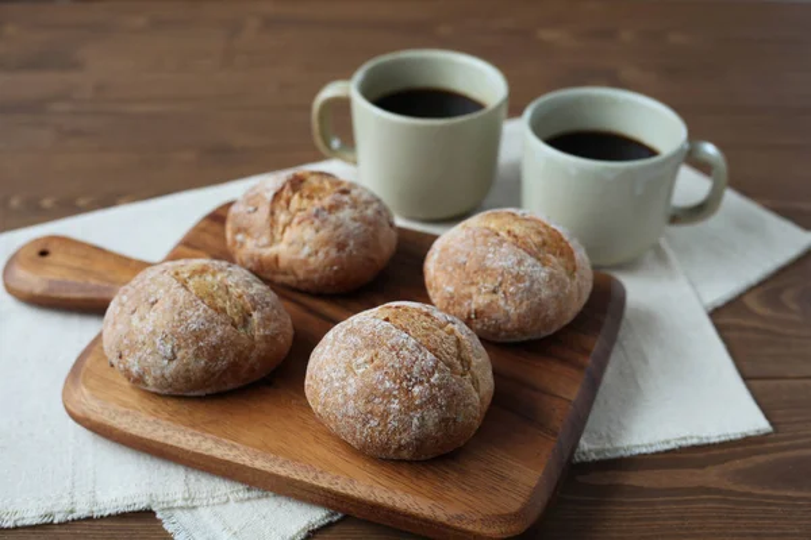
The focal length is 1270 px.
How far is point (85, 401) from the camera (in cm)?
55.5
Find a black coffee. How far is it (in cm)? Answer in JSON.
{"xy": [600, 146], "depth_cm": 65.9}
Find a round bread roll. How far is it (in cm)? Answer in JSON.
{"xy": [195, 328], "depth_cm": 54.6}
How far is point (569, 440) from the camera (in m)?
0.542
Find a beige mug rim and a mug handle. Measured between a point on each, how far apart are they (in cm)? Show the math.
Beige mug rim: at (604, 93), depth ≈ 66.2 cm
Mug handle: at (715, 191), depth ≈ 65.2 cm
Difference across the image ≈ 7.5 cm
Depth difference = 66.2 - 65.2 = 1.0 cm
Straight-line distance = √(difference across the image² + depth difference²) = √(7.5² + 1.0²) = 7.6 cm
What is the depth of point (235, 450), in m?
0.534
